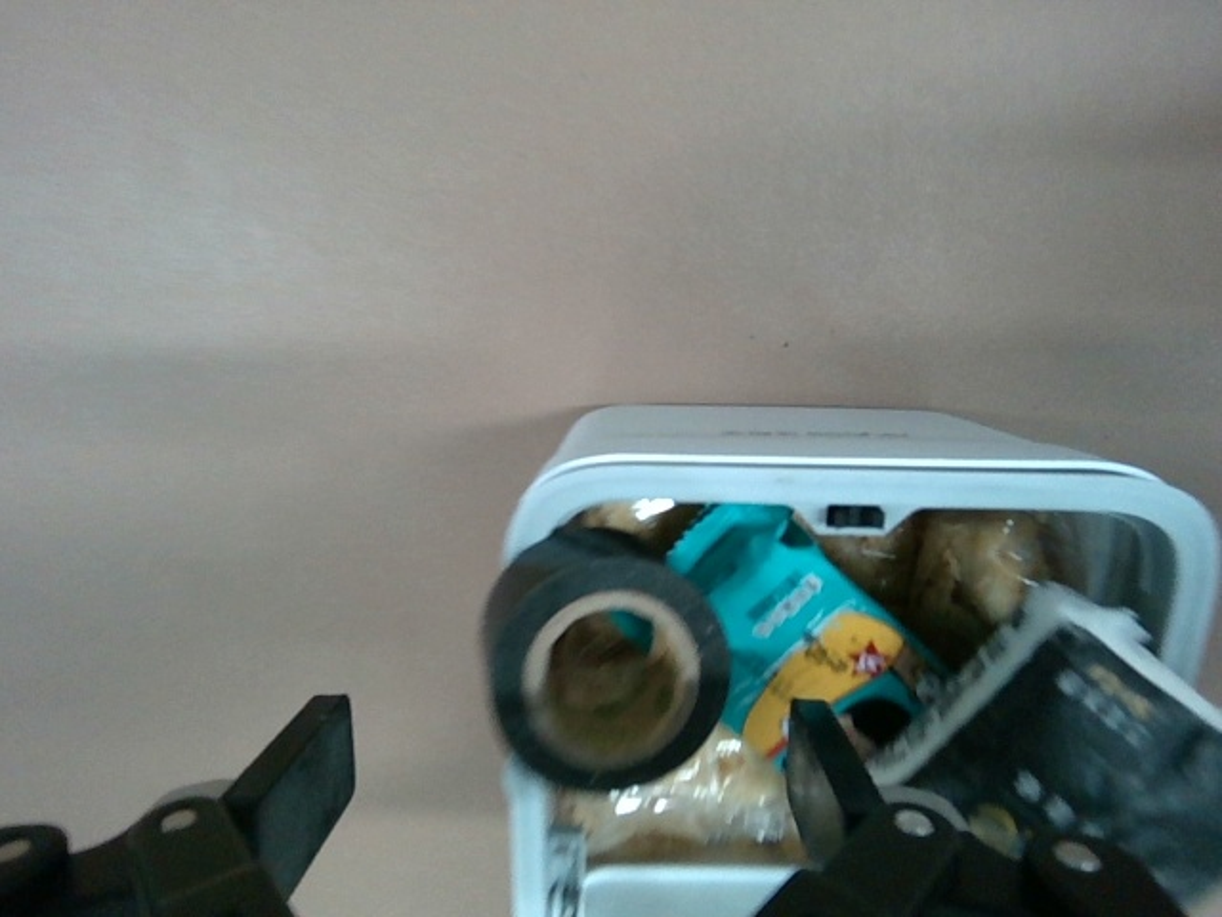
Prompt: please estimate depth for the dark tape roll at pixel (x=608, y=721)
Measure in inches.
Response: Close to 6.1in.

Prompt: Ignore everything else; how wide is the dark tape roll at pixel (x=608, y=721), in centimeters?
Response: About 4.9cm, judging by the image.

